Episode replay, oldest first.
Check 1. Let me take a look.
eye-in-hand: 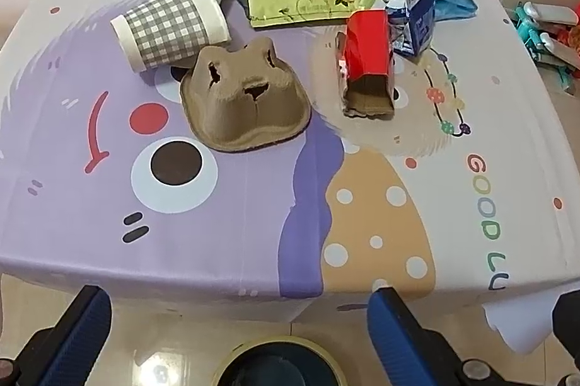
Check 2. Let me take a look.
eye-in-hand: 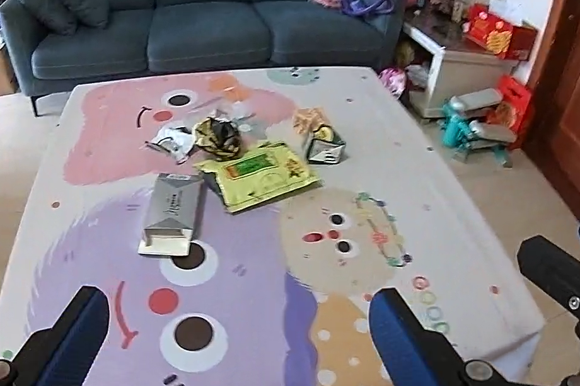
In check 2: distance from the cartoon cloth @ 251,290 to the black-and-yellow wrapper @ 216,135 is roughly 0.256 m
